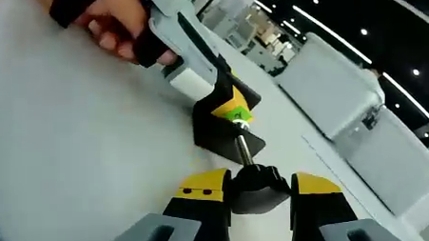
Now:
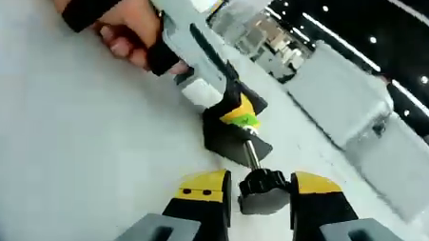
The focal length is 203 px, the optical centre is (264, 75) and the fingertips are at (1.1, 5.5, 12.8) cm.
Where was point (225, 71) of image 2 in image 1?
[216, 63]
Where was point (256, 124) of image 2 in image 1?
[249, 118]
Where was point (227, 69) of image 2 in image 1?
[218, 61]
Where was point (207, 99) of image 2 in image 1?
[197, 91]
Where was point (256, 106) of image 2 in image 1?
[249, 100]
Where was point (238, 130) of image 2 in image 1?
[229, 124]
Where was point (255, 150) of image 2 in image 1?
[247, 145]
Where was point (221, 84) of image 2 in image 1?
[211, 75]
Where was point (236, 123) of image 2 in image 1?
[228, 117]
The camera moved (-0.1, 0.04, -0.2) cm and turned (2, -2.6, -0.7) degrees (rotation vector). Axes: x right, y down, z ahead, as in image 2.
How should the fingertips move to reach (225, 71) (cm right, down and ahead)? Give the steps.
Same point in image 1: (216, 63)
Lens distortion: small
Without the rotation = (216, 63) rotated by (-2, 2.6, 0.7) degrees = (226, 70)
Disparity in x = 226 - 225 = 1 px, too small to triangulate
Depth by eye ~ 17.8 cm
Right of the camera = (x - centre x) * depth / focal length = (225 - 264) * 17.8 / 203 = -3.4 cm
Down from the camera = (y - centre y) * depth / focal length = (71 - 75) * 17.8 / 203 = -0.4 cm
Offset = (right, down, depth) - fingertips = (-3.4, -0.4, 17.8) - (1.1, 5.5, 12.8) = (-4.5, -5.9, 5.0) cm
Is that point where the fingertips would close? no
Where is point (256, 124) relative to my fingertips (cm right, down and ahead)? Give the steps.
Same point in image 1: (249, 118)
Lens distortion: small
Without the rotation = (249, 118) rotated by (-2, 2.6, 0.7) degrees = (258, 125)
Disparity in x = 258 - 256 = 2 px, too small to triangulate
Depth by eye ~ 18.8 cm
Right of the camera = (x - centre x) * depth / focal length = (256 - 264) * 18.8 / 203 = -0.7 cm
Down from the camera = (y - centre y) * depth / focal length = (124 - 75) * 18.8 / 203 = 4.5 cm
Offset = (right, down, depth) - fingertips = (-0.7, 4.5, 18.8) - (1.1, 5.5, 12.8) = (-1.8, -1.0, 6.0) cm
Is that point where the fingertips would close? no
